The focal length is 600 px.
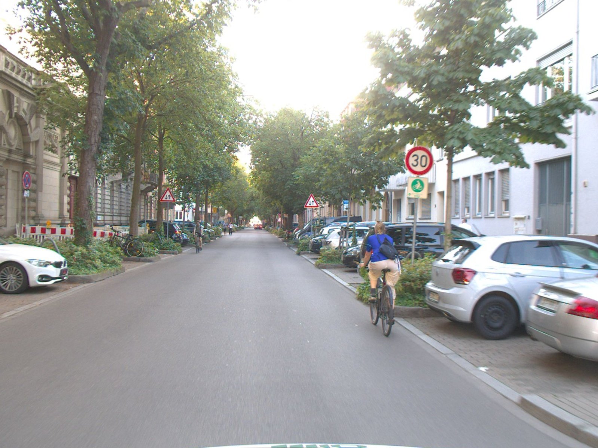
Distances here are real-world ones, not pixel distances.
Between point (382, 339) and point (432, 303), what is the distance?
1376 mm

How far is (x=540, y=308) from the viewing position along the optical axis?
7.18 m

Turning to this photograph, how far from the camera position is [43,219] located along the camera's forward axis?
28.4 m

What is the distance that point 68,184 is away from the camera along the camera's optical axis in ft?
107

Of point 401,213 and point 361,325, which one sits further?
point 401,213

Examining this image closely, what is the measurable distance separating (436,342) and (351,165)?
48.0 ft

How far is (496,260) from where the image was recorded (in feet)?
29.0

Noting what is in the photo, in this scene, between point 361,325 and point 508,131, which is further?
point 508,131

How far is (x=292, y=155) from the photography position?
45.7m

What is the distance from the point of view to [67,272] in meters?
13.7

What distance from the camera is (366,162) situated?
75.4 feet

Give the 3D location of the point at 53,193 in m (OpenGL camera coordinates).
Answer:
(-12.69, 1.48, -30.98)

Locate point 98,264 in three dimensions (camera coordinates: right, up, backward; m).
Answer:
(-5.44, -1.05, -16.32)

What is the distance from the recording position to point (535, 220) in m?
20.3

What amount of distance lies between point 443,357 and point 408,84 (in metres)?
5.54

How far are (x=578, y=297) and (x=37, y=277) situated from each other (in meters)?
10.5

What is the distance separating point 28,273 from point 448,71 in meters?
9.29

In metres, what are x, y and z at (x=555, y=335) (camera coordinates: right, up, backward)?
(2.81, -1.17, -6.68)

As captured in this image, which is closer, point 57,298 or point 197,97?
point 57,298

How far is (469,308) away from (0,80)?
72.9 feet

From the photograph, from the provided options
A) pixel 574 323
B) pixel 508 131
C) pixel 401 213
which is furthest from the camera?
pixel 401 213

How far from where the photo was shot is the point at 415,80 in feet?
39.1

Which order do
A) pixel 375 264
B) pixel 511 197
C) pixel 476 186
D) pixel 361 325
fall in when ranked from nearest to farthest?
pixel 375 264 < pixel 361 325 < pixel 511 197 < pixel 476 186
